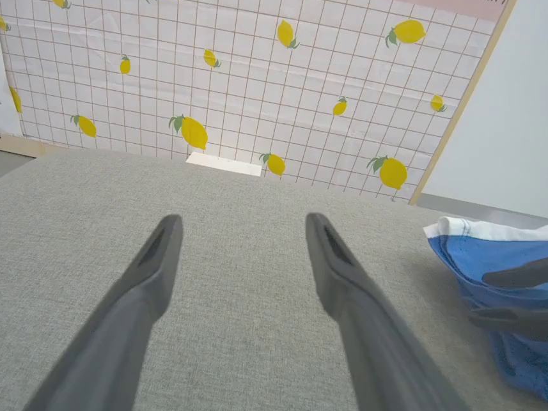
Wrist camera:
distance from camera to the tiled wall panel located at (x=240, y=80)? I'd say 812 mm.
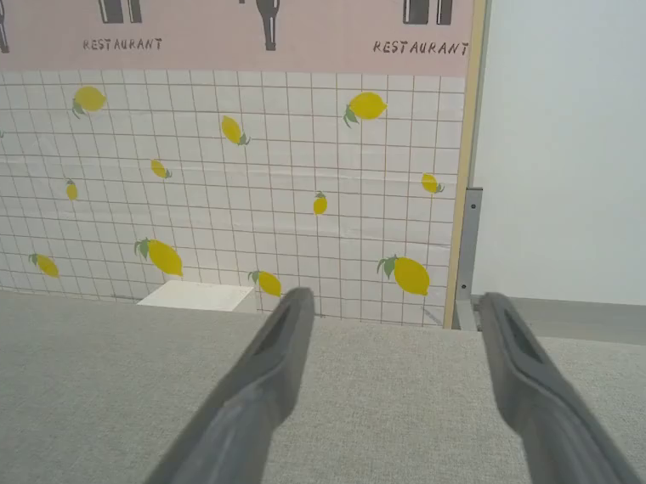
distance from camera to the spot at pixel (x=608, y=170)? I'd say 864 mm.
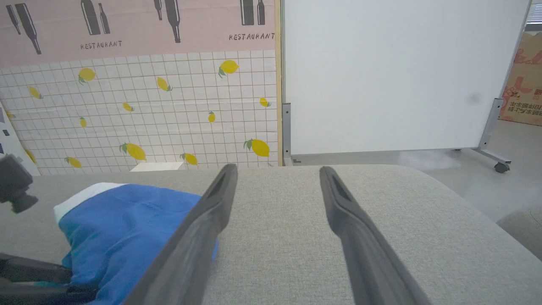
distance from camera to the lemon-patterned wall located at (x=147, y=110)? I'd say 896 mm.
